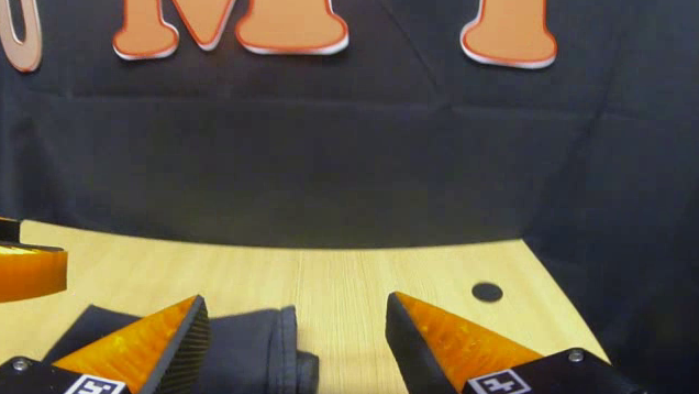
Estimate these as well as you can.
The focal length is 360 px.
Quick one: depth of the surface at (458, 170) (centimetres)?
56.1
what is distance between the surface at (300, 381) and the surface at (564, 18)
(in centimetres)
66.6
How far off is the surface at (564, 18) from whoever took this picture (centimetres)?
40.4
